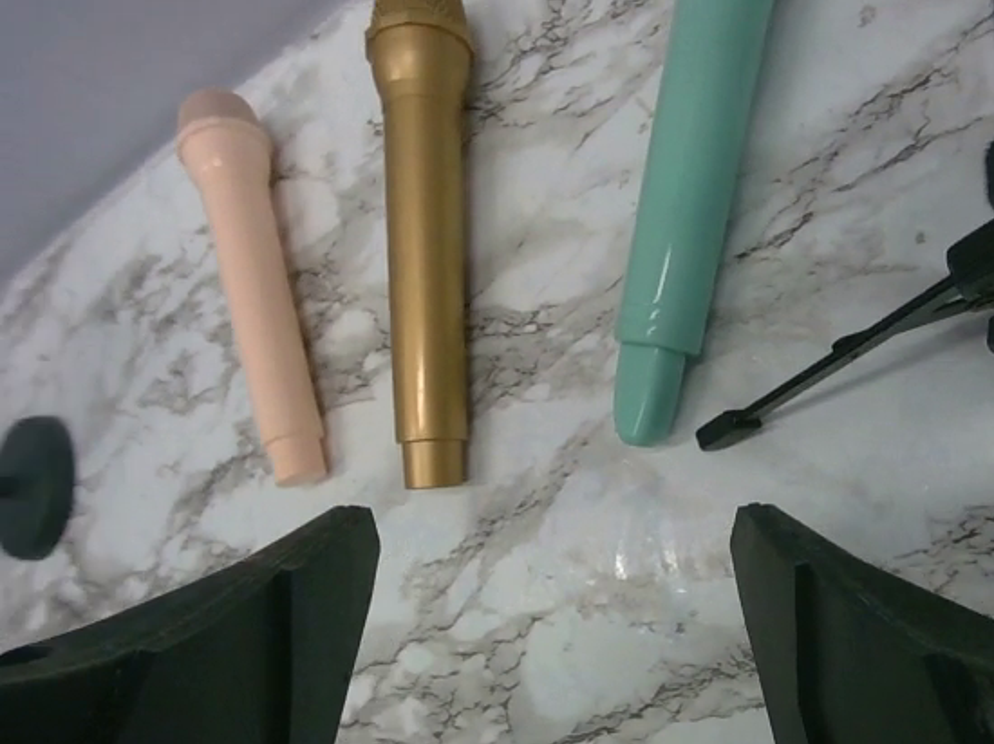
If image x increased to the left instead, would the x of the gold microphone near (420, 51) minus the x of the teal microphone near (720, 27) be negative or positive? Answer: positive
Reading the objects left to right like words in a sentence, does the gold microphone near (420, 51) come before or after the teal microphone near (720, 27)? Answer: before
